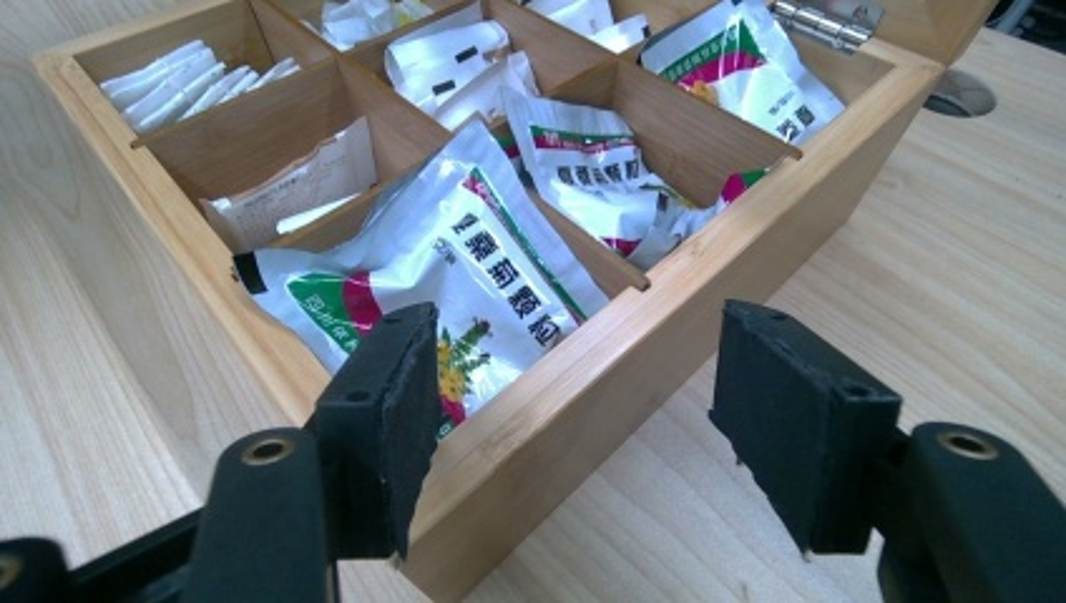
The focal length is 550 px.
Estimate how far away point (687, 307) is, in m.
0.136
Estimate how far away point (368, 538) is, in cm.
7.0
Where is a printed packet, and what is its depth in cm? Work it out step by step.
Location: (456, 247)
Opposite edges: (322, 359), (535, 208)
Apparent span = √((535 − 322)² + (359 − 208)²) = 261 px
Real span ≈ 6.6 cm
Depth = focal length × real span / apparent span = 550 × 6.6 / 261 = 13.9 cm
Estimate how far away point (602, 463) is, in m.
0.180
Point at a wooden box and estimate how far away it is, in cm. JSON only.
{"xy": [519, 456], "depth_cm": 11.1}
